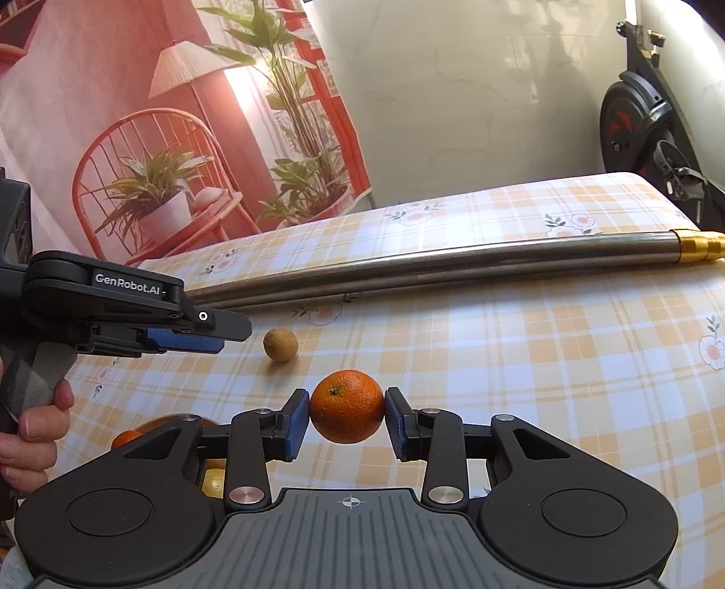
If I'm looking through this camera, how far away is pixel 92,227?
60.2 centimeters
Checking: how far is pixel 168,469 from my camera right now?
6.1 centimeters
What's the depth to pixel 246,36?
68.8 centimeters
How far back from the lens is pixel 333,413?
12.5 centimeters
